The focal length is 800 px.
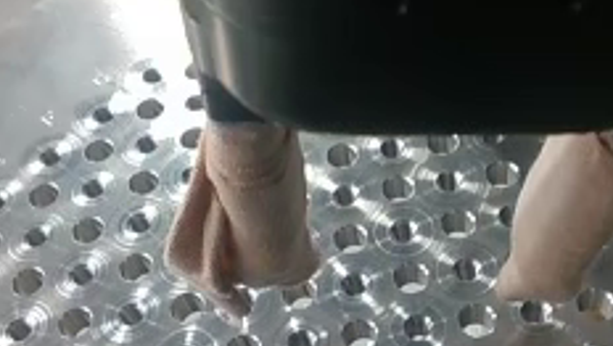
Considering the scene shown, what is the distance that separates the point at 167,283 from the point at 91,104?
0.243 feet

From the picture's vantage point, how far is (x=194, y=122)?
24.3 cm

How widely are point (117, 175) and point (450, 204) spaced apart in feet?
0.312

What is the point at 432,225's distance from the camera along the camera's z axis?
20.6 cm

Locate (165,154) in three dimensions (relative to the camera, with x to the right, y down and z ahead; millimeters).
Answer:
(-41, -5, 237)

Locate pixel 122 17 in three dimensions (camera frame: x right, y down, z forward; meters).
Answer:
(-0.061, -0.052, 0.278)

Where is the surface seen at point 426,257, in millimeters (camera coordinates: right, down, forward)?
(30, 21, 200)

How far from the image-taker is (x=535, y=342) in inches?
7.14

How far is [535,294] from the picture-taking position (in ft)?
0.529

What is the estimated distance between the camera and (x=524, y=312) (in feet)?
0.615

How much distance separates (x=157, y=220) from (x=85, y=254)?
0.067 feet

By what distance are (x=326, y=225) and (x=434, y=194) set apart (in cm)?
3.0

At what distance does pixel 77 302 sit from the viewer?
210 mm

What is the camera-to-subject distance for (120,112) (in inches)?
9.86

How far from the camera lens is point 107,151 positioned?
24.3 cm

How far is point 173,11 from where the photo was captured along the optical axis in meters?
0.276

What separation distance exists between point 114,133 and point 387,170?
83 mm

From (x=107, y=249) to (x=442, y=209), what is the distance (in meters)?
0.090
